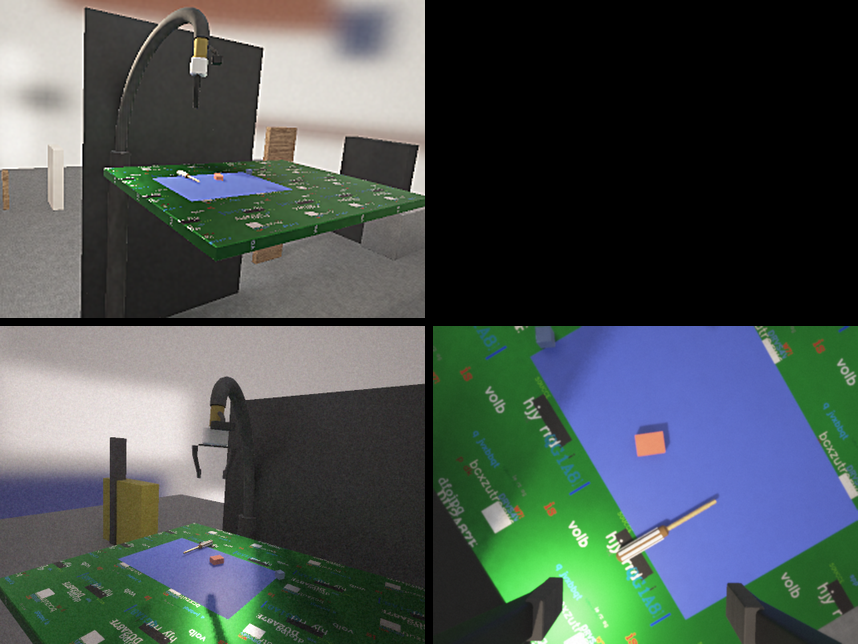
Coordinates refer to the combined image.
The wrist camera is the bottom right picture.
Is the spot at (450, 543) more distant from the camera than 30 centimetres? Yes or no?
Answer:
yes
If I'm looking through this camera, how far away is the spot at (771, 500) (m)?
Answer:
about 0.388 metres
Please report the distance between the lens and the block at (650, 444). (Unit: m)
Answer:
about 0.368 metres
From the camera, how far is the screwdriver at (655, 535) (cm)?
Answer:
about 37.2 centimetres
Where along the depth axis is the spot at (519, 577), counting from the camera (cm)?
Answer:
about 38.8 centimetres
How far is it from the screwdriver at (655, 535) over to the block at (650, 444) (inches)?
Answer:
about 4.4 inches
